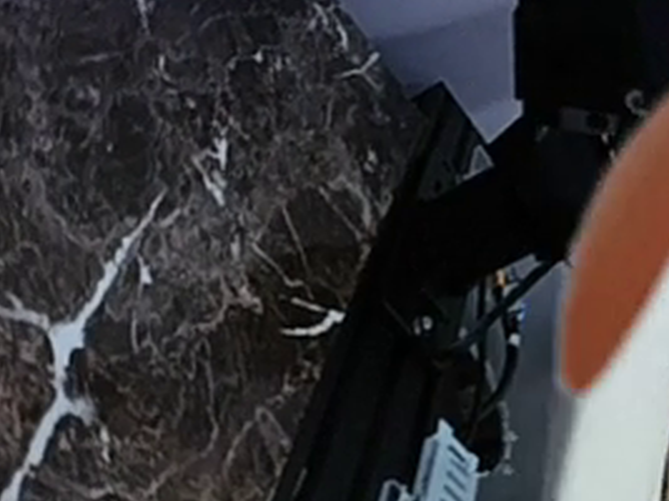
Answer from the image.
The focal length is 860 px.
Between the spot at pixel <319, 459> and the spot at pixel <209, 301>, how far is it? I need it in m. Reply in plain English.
Somewhere around 0.089 metres.
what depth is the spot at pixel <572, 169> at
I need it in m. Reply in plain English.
Roughly 0.469 metres from the viewpoint.
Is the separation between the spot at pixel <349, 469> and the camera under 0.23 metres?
No.
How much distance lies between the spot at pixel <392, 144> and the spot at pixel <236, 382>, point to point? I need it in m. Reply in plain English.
Straight line: 0.283 metres.
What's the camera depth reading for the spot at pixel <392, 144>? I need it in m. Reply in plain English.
Its depth is about 0.611 metres.
